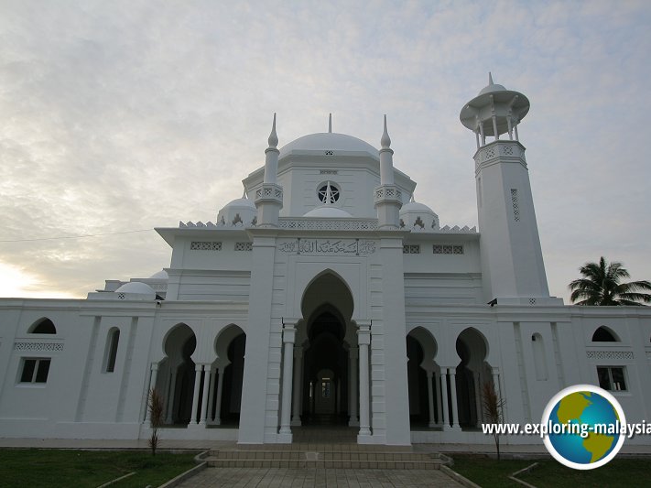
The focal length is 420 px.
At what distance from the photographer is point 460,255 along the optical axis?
18.4m

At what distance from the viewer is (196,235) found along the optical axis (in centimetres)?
1872

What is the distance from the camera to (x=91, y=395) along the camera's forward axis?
46.9 feet

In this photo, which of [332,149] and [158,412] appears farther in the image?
[332,149]

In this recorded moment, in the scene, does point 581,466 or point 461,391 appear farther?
point 461,391

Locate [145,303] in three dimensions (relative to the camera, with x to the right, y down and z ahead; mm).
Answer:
(-6375, 2104, 15229)

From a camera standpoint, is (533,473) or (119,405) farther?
(119,405)

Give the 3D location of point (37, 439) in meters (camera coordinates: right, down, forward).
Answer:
(-9.17, 6.23, 13.84)

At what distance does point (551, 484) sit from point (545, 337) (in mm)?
6821

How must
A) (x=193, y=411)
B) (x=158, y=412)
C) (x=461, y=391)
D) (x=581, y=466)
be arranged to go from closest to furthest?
1. (x=581, y=466)
2. (x=158, y=412)
3. (x=193, y=411)
4. (x=461, y=391)

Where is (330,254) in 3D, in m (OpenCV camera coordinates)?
(0.15, 0.31, 13.33)

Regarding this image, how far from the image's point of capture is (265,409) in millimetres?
11872

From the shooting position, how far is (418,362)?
18.6 meters

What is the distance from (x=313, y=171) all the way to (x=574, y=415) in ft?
44.1

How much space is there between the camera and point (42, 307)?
1545 centimetres

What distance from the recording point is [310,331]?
18.9 metres

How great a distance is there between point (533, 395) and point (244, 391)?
9351 millimetres

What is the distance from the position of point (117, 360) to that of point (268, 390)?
6.07 metres

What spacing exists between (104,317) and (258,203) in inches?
275

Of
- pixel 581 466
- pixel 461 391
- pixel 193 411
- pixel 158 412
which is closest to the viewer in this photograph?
pixel 581 466

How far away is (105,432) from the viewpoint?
13.9 meters

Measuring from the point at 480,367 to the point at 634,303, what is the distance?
15.9 metres

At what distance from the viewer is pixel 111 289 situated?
20.7 meters
